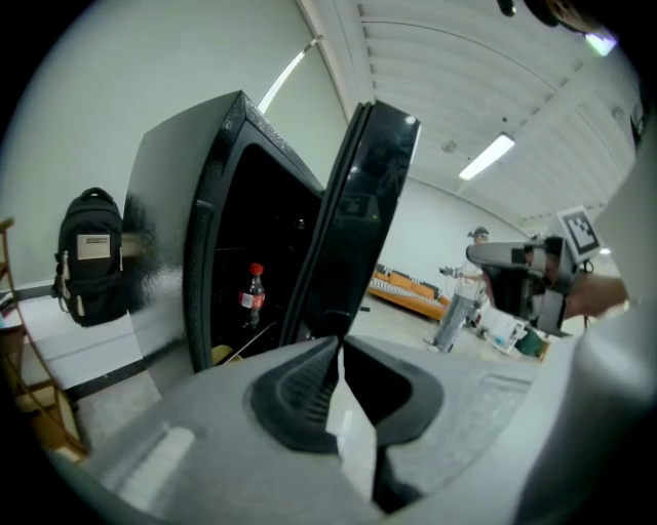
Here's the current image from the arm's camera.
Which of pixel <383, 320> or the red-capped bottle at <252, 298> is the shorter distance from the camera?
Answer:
The red-capped bottle at <252, 298>, by the look of it.
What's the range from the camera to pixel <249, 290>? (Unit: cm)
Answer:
30.8 cm, roughly.
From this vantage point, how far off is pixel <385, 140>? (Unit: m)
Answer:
Somewhere near 0.093 m.
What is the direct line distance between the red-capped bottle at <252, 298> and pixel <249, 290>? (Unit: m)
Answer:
About 0.018 m, straight-line.
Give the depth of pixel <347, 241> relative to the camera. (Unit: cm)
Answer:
I'd say 10.3 cm.
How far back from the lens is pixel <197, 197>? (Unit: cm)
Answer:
Estimated at 9.8 cm.
